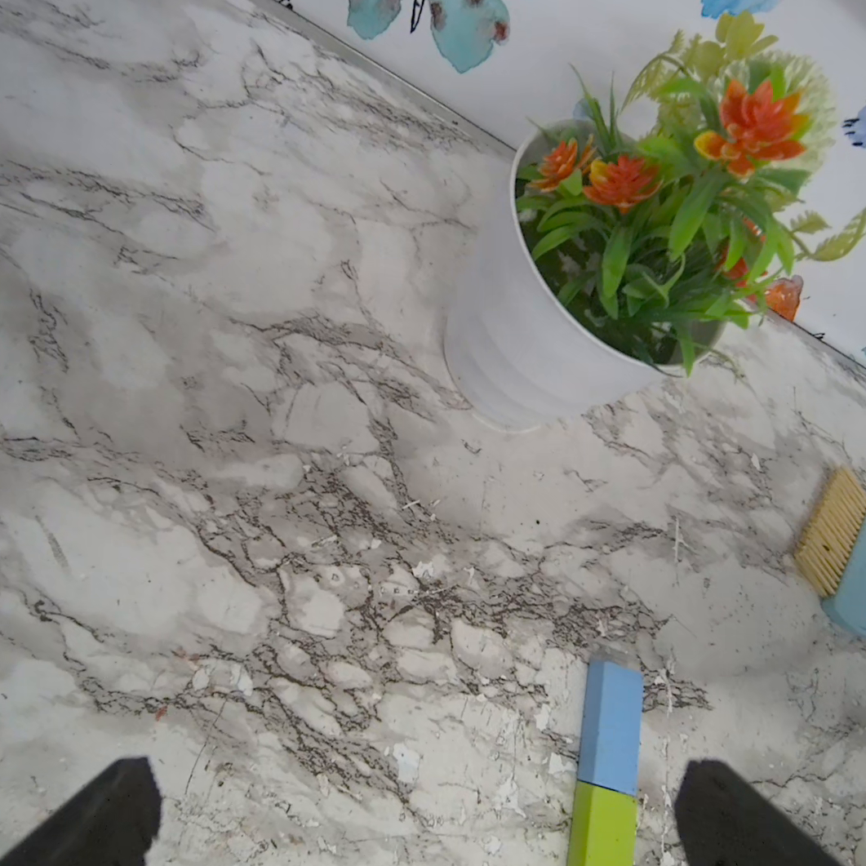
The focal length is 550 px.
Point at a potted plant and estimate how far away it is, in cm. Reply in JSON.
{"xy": [637, 242], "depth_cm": 21.7}
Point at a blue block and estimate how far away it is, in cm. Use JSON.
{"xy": [615, 687], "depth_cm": 30.6}
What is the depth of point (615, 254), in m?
0.219
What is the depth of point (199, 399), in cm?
28.2
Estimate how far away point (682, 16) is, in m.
0.356
